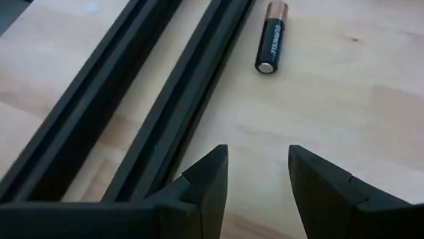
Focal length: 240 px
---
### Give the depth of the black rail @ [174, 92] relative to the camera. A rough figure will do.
14cm

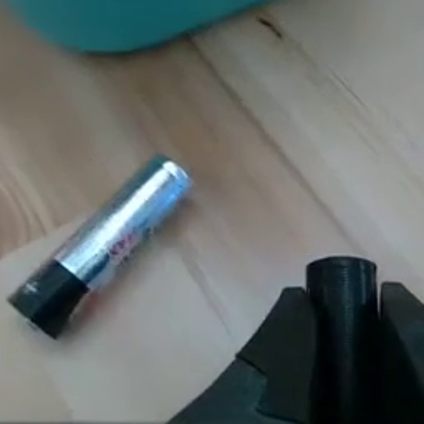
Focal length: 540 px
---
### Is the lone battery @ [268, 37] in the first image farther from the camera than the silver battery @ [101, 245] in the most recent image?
yes

